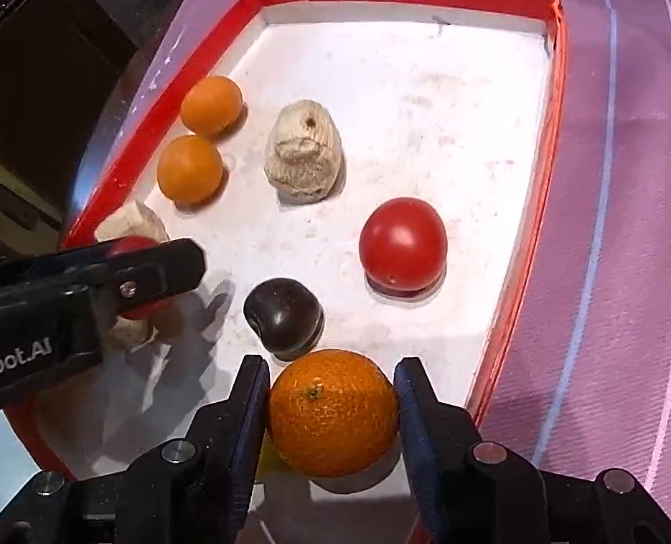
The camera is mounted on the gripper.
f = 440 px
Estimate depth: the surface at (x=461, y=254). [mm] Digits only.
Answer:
161
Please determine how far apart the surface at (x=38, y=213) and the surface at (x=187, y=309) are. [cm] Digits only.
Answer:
113.1
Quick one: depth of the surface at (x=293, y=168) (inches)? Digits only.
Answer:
6.9
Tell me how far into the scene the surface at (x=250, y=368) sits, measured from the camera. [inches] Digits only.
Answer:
4.5
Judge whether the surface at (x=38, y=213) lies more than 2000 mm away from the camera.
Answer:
No
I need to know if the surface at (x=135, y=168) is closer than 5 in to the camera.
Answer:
No
